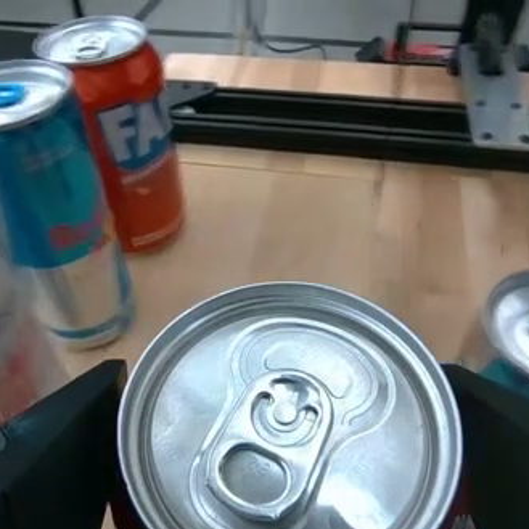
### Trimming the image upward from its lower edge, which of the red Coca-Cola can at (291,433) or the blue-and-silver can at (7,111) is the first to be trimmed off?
The red Coca-Cola can

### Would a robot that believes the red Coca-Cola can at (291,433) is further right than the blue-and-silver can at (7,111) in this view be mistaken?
No

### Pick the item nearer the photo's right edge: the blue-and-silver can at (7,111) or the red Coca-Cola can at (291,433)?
The red Coca-Cola can

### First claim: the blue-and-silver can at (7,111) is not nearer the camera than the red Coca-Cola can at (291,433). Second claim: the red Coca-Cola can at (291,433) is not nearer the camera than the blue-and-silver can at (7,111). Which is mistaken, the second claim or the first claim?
The second claim

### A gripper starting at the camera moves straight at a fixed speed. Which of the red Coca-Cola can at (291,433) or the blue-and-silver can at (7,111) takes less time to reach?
The red Coca-Cola can

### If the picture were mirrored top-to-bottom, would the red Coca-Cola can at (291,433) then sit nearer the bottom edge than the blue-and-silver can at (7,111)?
No

